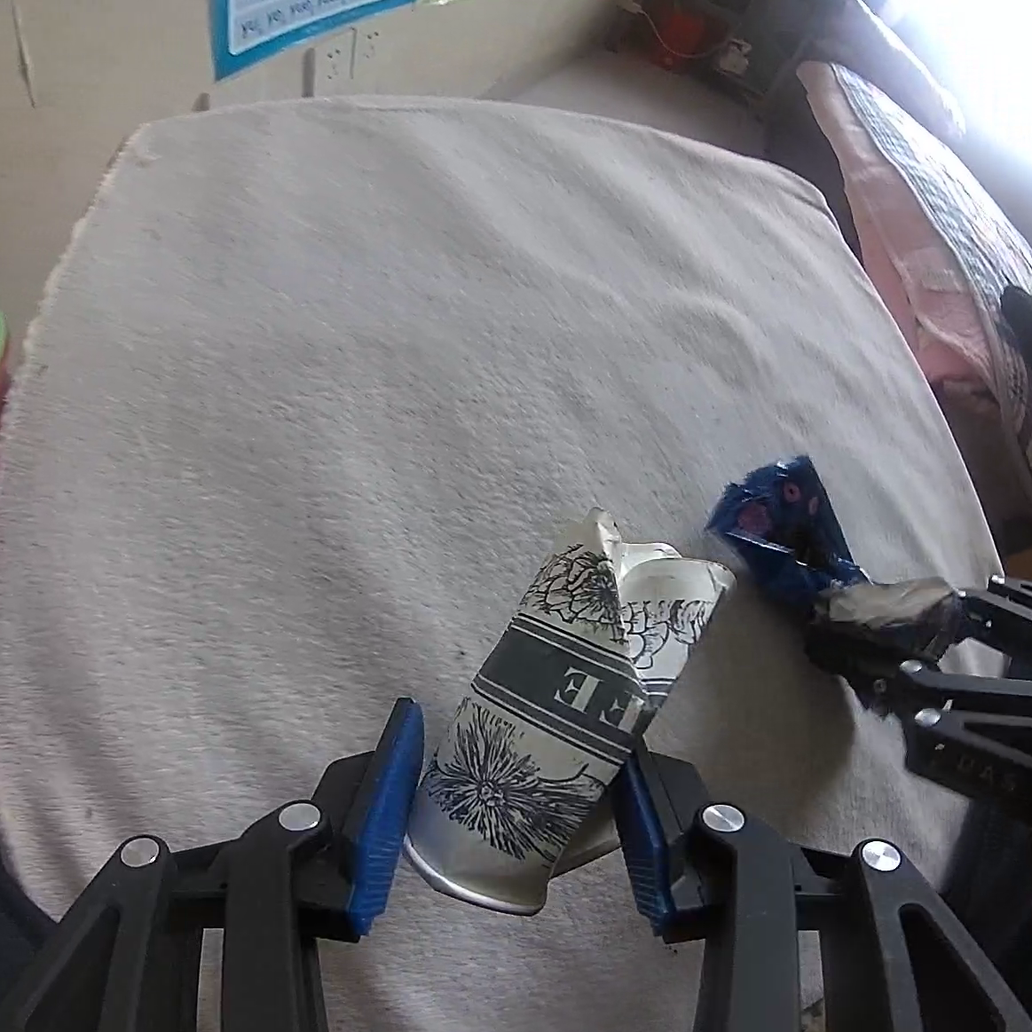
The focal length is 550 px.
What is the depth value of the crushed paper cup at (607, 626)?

approximately 4.0 inches

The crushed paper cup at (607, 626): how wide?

approximately 1.3 inches

